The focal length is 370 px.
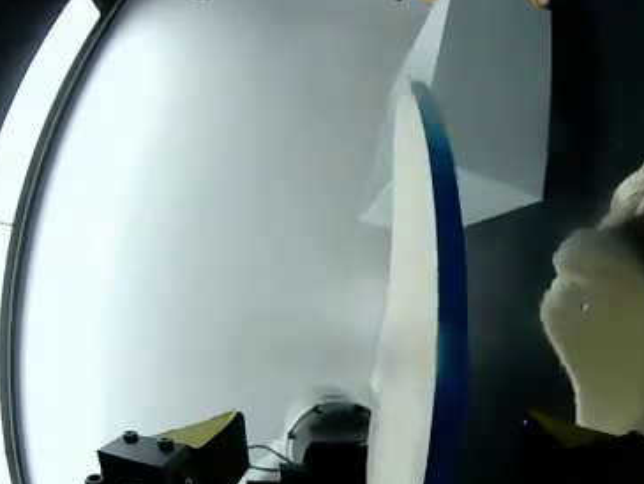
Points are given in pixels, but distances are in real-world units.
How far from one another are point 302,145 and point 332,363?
3.141 ft

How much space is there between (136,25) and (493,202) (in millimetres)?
2241

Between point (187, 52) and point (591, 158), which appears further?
point (187, 52)

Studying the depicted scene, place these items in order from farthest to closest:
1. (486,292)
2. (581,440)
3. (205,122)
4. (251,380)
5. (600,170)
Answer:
1. (205,122)
2. (251,380)
3. (486,292)
4. (600,170)
5. (581,440)

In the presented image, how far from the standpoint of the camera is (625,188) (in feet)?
0.39

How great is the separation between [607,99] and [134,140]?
1861 mm

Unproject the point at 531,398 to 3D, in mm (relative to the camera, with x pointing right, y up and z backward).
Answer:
(178, -132, -261)

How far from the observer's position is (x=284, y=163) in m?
1.62

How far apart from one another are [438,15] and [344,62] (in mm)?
1339

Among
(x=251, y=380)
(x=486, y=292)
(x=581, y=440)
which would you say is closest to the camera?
(x=581, y=440)

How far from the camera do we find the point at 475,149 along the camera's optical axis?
32.9 cm

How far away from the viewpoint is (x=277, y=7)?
1720 mm

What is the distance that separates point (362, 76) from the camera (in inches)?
65.79

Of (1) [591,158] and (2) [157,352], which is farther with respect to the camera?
(2) [157,352]

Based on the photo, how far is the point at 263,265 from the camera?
1.57m

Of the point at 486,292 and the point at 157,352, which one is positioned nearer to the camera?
the point at 486,292

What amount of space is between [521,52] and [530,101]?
0.07 meters

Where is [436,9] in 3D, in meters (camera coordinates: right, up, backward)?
(0.149, 0.346, -0.451)

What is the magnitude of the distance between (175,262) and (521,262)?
1.50m

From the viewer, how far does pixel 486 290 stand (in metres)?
0.41

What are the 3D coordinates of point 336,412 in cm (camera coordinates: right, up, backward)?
(0.9, -14.6, -29.7)

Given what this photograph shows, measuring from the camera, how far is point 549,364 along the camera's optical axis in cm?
25.2

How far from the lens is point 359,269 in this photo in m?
1.58
